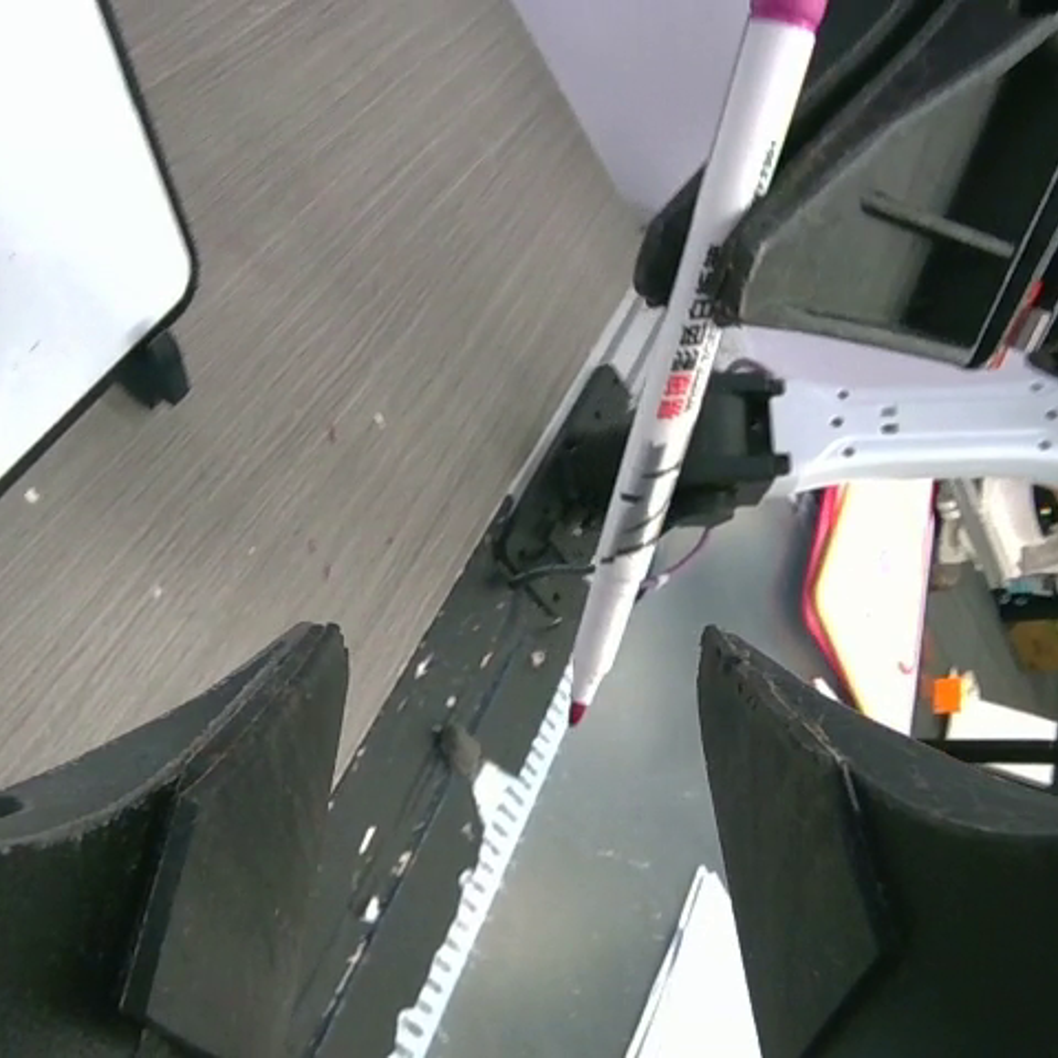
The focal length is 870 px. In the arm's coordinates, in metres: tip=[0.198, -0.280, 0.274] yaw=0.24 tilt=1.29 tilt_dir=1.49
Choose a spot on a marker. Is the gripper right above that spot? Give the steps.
Marker: pixel (781, 34)
Where the gripper would land: (3, 710)
Offset right in the image ≈ -0.013 m (measured in the arm's xy plane; from this camera angle, the point appears right of the landing spot)
Offset up in the image ≈ 0.079 m
Image right, in the arm's axes = (cos(yaw), sin(yaw)) = (cos(0.24), sin(0.24)) = (0.971, 0.238)
Image up, in the arm's axes = (-sin(yaw), cos(yaw)) = (-0.238, 0.971)
Move = offset right × image right + offset up × image up = -0.013 × (0.971, 0.238) + 0.079 × (-0.238, 0.971) = (-0.031, 0.074) m
Goal = tip + move = (0.198, -0.280) + (-0.031, 0.074) = (0.167, -0.206) m
Length of the move = √((-0.031)² + 0.074²) = 0.080 m
Lined up (within 0.02 m)? 0.080 ≥ 0.02, so no
